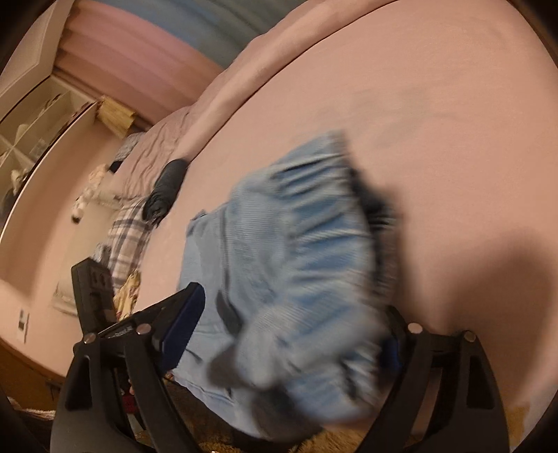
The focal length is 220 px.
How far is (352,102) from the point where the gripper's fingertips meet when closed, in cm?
18.4

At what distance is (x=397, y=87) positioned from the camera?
0.138 m

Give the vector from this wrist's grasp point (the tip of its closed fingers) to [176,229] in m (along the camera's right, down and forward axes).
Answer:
(-0.245, -0.032, 0.339)

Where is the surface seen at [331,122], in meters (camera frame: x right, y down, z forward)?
(0.052, -0.104, 0.188)

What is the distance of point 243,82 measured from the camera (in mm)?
520

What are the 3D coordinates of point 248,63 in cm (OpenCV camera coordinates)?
(-9.4, -50.1, 50.5)

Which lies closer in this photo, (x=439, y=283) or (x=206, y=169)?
(x=439, y=283)

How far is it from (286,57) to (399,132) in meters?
0.510

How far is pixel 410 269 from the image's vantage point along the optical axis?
87 mm

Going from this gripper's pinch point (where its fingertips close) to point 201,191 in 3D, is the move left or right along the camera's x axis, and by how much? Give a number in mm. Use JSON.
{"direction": "left", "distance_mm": 169}

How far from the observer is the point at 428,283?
0.253ft

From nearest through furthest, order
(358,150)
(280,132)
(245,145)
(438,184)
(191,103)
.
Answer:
1. (438,184)
2. (358,150)
3. (280,132)
4. (245,145)
5. (191,103)

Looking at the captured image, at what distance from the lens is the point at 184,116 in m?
1.173

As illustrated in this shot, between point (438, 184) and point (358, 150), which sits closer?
point (438, 184)

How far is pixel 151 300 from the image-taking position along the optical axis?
0.418m

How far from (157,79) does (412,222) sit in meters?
1.839

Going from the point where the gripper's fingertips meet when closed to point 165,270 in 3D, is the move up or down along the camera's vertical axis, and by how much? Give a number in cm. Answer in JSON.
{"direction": "down", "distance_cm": 5.5}

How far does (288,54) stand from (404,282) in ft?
1.970

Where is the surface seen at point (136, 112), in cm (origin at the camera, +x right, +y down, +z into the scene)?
(-123.7, -100.4, 134.6)

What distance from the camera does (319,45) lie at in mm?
367

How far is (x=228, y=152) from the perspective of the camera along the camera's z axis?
1.346 ft

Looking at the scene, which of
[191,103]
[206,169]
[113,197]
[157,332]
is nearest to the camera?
[157,332]

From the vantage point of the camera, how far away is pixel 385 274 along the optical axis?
9.2 centimetres

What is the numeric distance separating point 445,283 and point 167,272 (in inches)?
17.15

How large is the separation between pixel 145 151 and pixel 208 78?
68.7cm

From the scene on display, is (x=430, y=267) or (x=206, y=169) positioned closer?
(x=430, y=267)

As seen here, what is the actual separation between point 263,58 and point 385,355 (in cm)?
66.1
